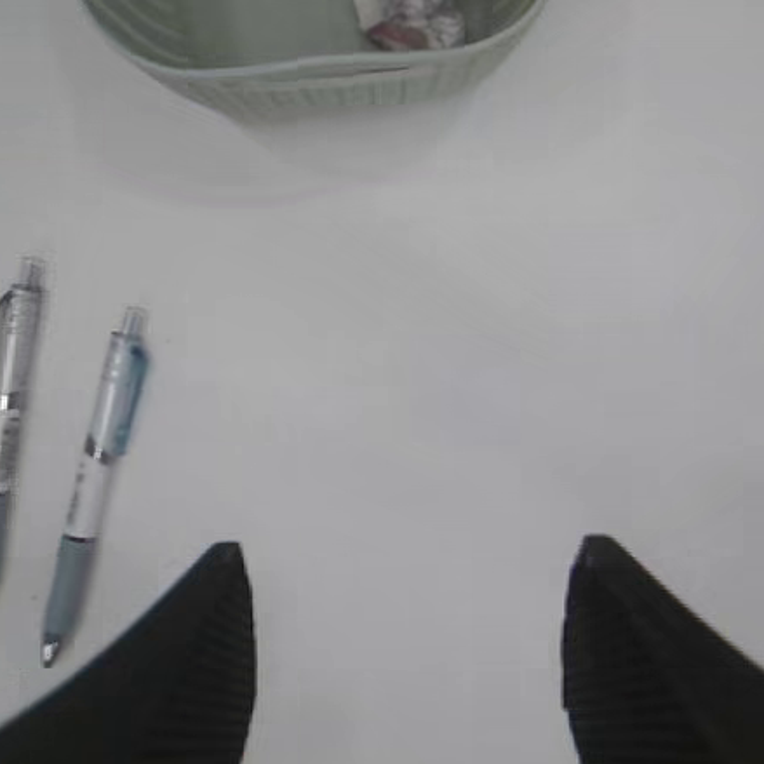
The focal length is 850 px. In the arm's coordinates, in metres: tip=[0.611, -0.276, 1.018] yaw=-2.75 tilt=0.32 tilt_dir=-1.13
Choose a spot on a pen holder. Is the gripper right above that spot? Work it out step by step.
Pen holder: at (225, 35)
Going straight down, the gripper lands at: (404, 387)
Offset right in the picture ≈ -0.070 m
Offset up in the picture ≈ 0.142 m
Picture right, in the arm's axes = (cos(yaw), sin(yaw)) = (cos(-2.75), sin(-2.75)) = (-0.924, -0.382)
Picture up, in the arm's axes = (-sin(yaw), cos(yaw)) = (0.382, -0.924)
Move = offset right × picture right + offset up × picture up = -0.070 × (-0.924, -0.382) + 0.142 × (0.382, -0.924) = (0.119, -0.104) m
Target = tip + move = (0.611, -0.276) + (0.119, -0.104) = (0.730, -0.380) m
Length of the move = √(0.119² + (-0.104)²) = 0.158 m
Lined up (within 0.02 m)? 0.158 ≥ 0.02, so no
